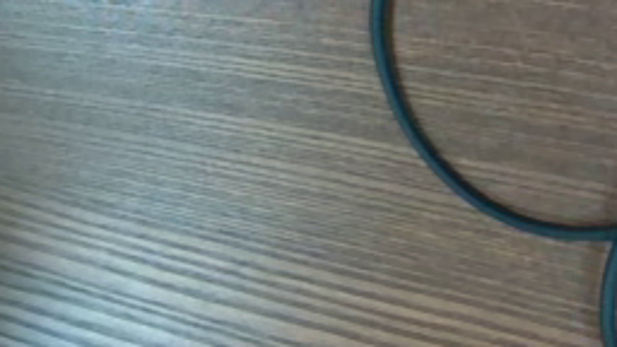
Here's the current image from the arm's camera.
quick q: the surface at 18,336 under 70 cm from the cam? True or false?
true

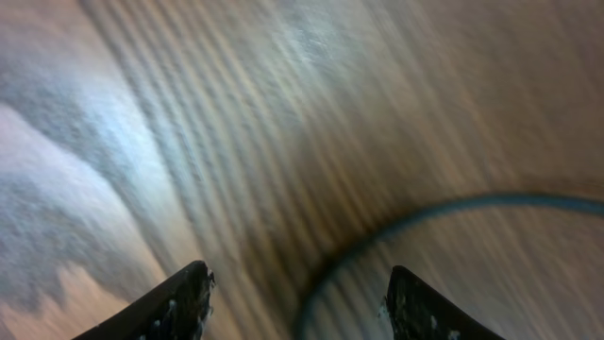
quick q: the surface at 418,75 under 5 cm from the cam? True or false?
false

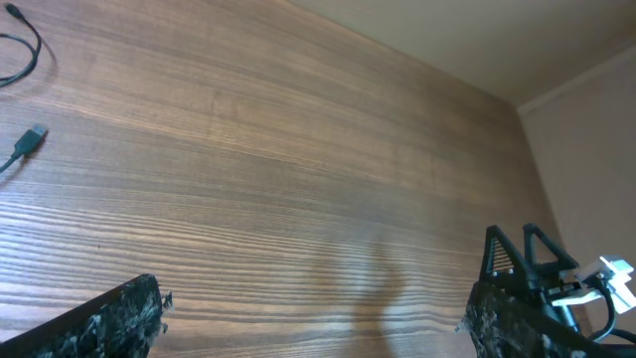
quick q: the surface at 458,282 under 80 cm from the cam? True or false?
true

